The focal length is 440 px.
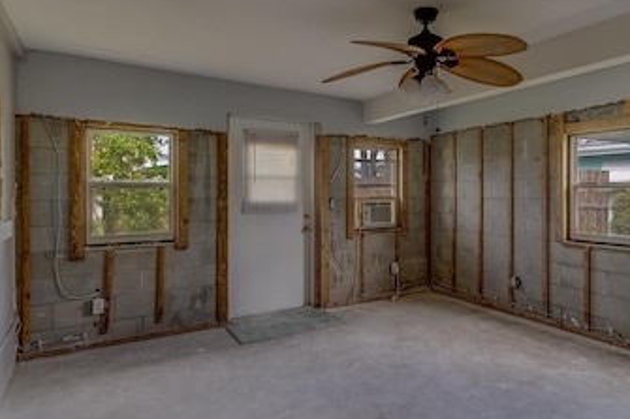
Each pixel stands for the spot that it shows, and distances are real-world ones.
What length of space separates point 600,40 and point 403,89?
4.58ft

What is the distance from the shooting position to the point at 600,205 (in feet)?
12.6

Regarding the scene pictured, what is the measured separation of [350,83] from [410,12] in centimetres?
195

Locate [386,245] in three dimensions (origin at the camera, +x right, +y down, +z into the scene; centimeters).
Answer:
(99, 45, 574)

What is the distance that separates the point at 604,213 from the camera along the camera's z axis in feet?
12.5

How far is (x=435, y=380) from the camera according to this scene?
319 centimetres

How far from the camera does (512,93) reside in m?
4.59

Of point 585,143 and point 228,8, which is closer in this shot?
point 228,8

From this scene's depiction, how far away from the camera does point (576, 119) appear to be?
3919mm

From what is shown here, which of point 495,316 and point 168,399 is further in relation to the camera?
point 495,316

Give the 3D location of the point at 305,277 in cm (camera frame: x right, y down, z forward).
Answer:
(-4, 79, 540)

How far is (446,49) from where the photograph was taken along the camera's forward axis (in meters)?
2.44

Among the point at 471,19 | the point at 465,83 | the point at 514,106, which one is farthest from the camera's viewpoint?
the point at 514,106

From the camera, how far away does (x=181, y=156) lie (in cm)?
457

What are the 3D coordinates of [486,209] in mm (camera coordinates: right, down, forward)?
(2085, -9, 5064)

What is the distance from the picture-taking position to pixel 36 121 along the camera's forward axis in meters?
4.09

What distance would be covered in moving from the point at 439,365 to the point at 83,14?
360 centimetres

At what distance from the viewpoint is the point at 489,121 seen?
4.95 meters

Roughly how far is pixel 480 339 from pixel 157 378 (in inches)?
107

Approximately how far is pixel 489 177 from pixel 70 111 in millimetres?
4268

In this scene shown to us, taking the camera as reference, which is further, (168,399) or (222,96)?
(222,96)

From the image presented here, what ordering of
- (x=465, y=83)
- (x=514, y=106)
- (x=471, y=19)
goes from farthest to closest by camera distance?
(x=514, y=106), (x=465, y=83), (x=471, y=19)

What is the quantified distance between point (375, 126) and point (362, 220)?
1.22m
